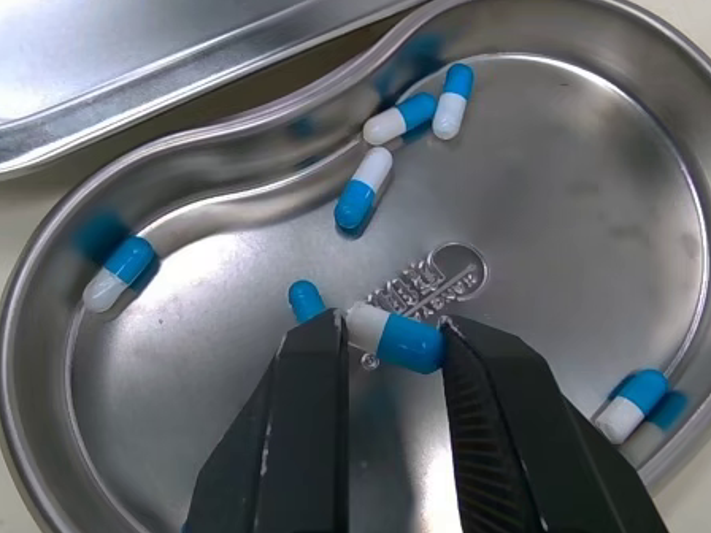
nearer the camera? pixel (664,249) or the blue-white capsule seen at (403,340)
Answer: The blue-white capsule seen at (403,340).
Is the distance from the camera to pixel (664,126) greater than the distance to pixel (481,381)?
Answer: Yep.
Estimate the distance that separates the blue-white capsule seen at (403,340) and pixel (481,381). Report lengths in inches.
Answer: 1.2 inches.
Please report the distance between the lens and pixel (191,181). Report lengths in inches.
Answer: 5.8 inches.
